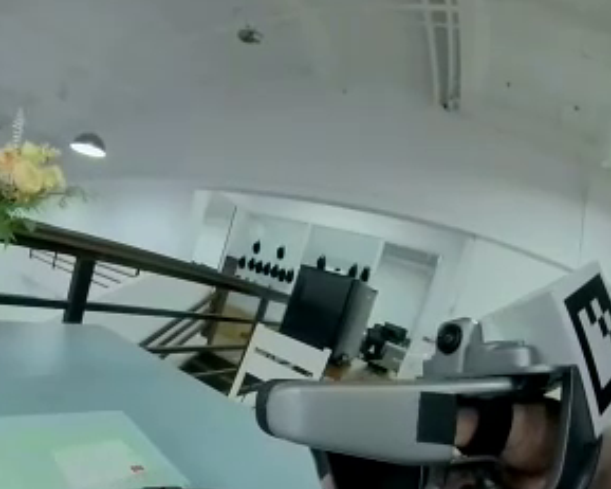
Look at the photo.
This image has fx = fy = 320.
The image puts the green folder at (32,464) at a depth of 0.18 m.
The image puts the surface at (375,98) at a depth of 3.96 m.
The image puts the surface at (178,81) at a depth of 3.88 m.
